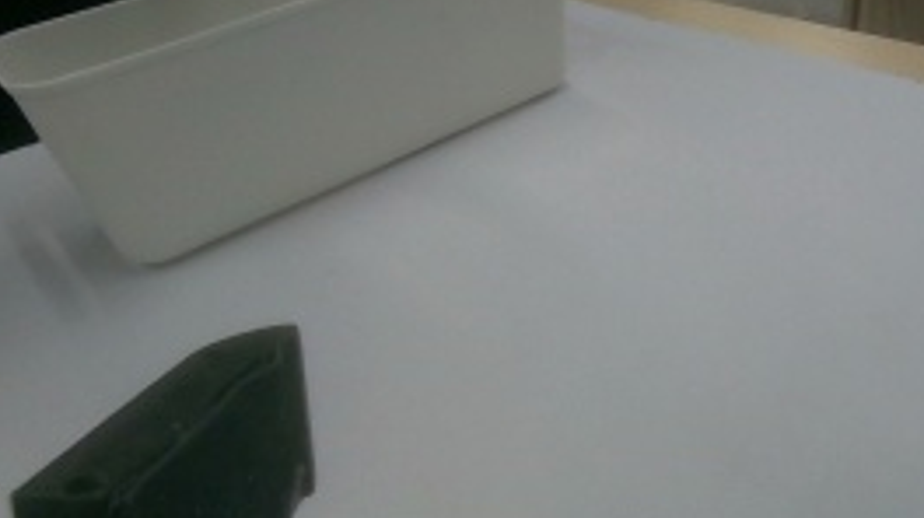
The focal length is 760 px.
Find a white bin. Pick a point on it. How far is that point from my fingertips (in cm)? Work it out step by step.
Where the fingertips would meet: at (629, 351), depth ≈ 11.2 cm
White bin: at (239, 89), depth ≈ 33.9 cm
Ahead = object depth - fingertip depth = 33.9 - 11.2 = 22.7 cm
Right of the fingertips ≈ -15.6 cm
Down from the fingertips ≈ -10.4 cm
Total distance = √(ahead² + right² + down²) = √(22.7² + (-15.6)² + (-10.4)²) = 29.4 cm
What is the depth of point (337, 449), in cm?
25.9
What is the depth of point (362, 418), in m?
0.269
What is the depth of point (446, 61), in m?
0.398
